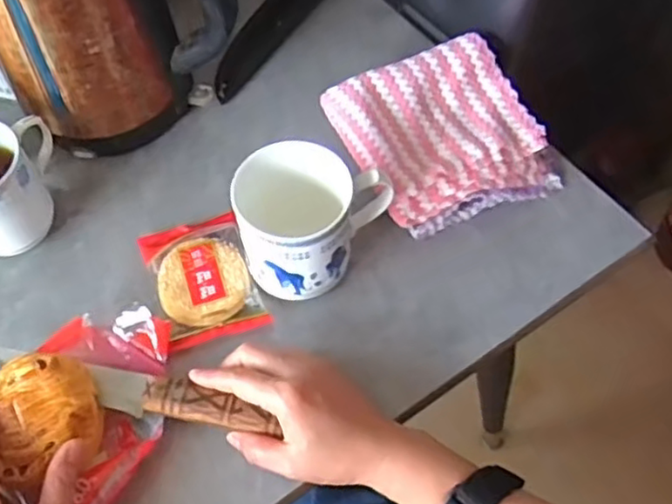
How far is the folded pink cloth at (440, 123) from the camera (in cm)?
57.3
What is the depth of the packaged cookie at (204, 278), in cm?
54.6
